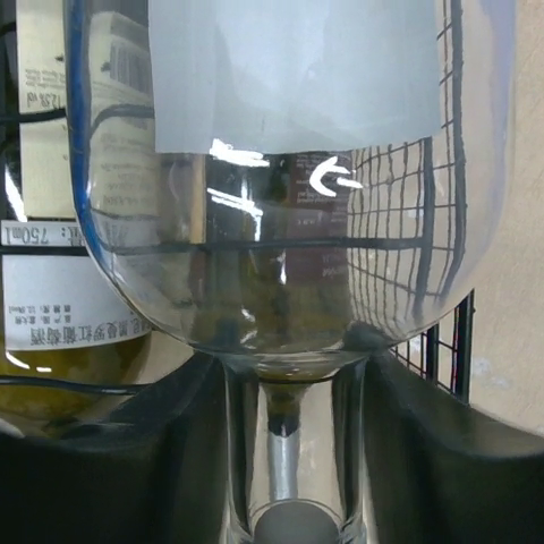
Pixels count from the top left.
Along the gripper's pointing direction, the bottle at (48, 325) lies ahead of the fingertips by 2.3 cm.
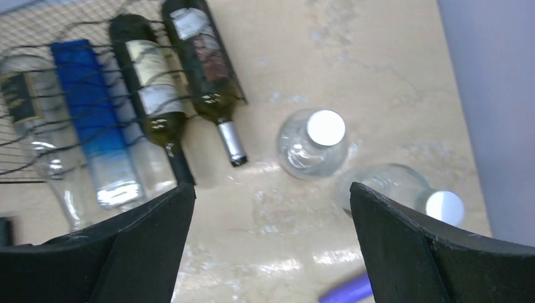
Along the gripper's pointing direction, the wine bottle at (158, 108) lies ahead of the fingertips by 24.7 cm.
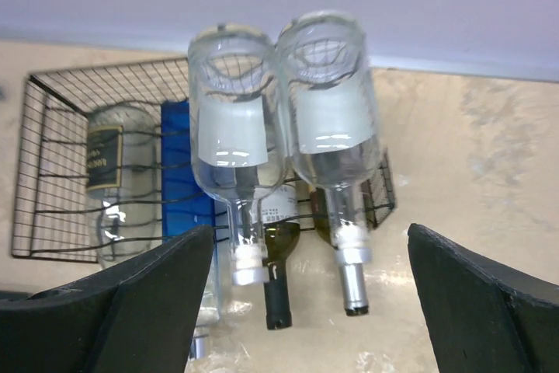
Along the gripper's pointing direction, the bottle at (121, 172) lies ahead of the fingertips by 20.6 cm.
